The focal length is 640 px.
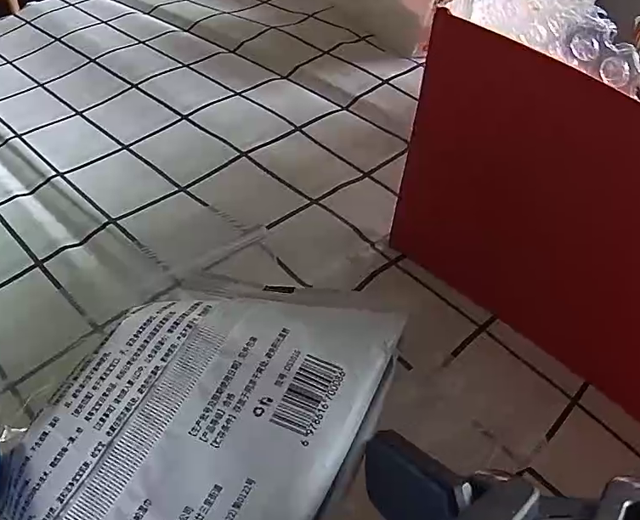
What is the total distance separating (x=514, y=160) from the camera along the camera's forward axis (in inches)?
8.09

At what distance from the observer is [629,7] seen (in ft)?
1.199

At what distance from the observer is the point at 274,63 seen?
362mm

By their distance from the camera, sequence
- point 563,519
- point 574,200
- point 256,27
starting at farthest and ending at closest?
point 256,27 > point 574,200 > point 563,519

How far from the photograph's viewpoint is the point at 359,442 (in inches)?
5.82

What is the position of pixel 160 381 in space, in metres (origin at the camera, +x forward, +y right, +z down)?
(0.140, -0.036, 0.028)

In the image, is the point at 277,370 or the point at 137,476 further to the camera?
the point at 277,370

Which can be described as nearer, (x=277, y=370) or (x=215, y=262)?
(x=277, y=370)

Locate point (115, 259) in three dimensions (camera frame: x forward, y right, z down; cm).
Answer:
(23.6, -7.8, 0.0)

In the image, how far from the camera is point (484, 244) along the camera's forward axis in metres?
0.231

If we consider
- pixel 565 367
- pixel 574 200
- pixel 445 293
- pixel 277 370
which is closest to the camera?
pixel 277 370

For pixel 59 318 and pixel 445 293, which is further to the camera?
pixel 445 293

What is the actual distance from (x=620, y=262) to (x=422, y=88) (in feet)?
0.292

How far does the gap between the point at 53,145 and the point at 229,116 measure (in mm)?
90

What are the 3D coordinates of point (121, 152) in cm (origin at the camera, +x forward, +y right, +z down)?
(28.7, -9.3, -5.2)

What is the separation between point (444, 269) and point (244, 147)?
0.113m

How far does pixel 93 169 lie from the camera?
0.275 m

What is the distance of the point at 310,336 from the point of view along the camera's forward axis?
0.157 metres

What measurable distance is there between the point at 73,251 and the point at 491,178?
0.525 ft

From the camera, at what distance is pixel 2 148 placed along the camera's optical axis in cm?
28.3

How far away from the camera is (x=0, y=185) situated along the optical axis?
26.1 centimetres

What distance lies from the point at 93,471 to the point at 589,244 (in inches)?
6.56

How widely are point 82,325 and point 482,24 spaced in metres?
0.174
